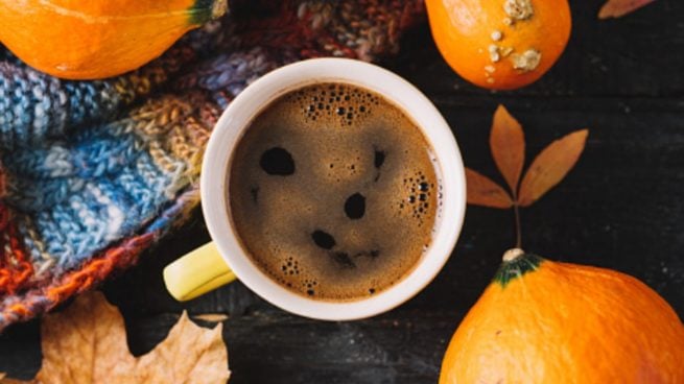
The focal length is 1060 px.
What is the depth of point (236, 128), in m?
0.374
